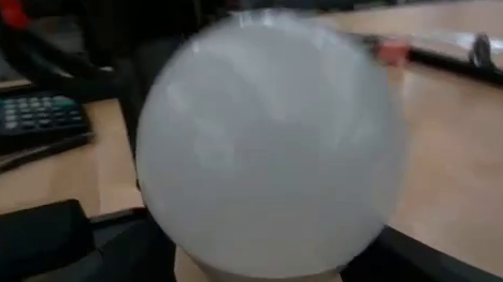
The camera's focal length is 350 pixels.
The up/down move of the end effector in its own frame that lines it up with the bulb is 0.04 m up.
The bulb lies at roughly 0.06 m from the camera.
